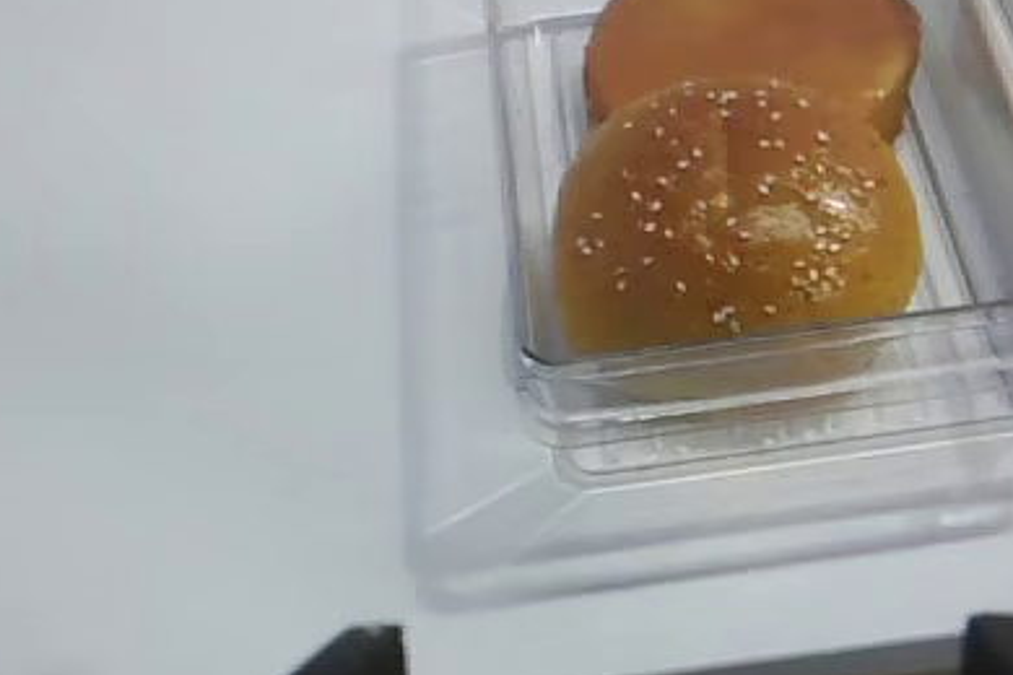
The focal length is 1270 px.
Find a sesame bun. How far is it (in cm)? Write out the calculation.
Position in the image: (754, 6)
Endpoints: (596, 25), (917, 45)
Size in the image = sqrt((917 - 596)^2 + (45 - 25)^2) = 322 px
Physical size ≈ 9.2 cm
Depth = focal length * physical size / size in the image = 1270 * 9.2 / 322 = 36.3 cm
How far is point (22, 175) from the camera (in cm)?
38.7
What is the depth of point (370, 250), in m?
0.360
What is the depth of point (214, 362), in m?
0.341
